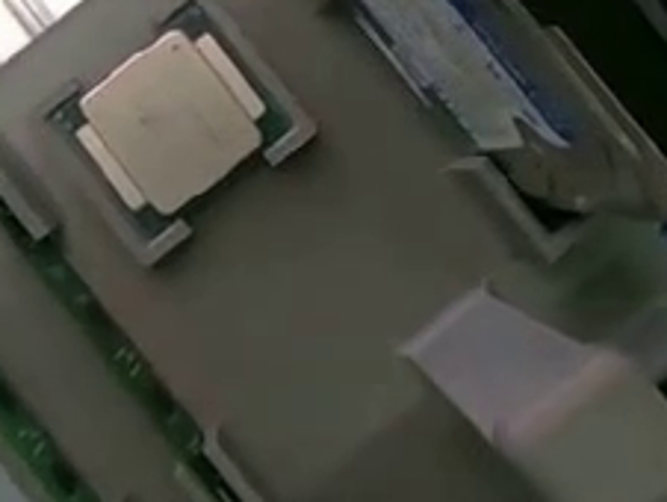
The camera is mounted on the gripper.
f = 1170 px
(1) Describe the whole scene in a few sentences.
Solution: The photo is a tilted, slightly blurry close-up of a grey surface holding what look like computer parts. A squarish metallic chip sits in a holder, and green circuit-board strips run along one side. A pale gripper finger reaches in from the lower right.
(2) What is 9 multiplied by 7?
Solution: Nine multiplied by seven is 63.
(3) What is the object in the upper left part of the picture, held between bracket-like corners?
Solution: It looks like a computer processor with a metal lid.
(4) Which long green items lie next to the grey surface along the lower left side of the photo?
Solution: Green circuit-board strips
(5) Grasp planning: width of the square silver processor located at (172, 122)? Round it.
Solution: approx. 2 in
